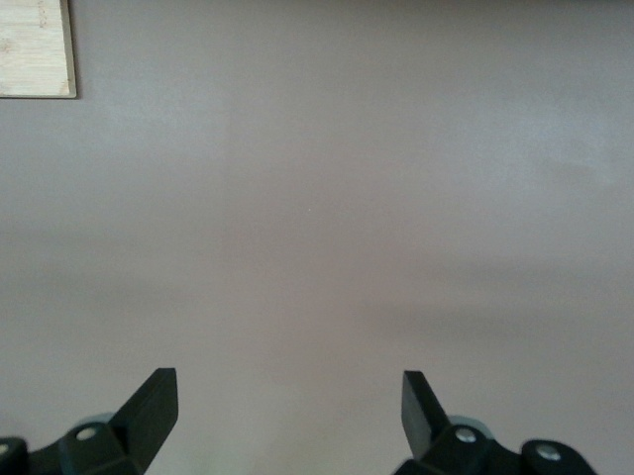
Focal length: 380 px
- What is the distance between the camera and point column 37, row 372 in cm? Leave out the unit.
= 63.5
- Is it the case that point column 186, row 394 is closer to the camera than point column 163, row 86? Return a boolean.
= False
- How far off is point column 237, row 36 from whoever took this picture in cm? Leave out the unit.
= 53.1
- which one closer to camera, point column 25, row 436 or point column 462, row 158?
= point column 462, row 158
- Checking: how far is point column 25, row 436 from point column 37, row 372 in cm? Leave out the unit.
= 12.6
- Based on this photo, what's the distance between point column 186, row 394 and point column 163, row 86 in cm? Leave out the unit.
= 48.9
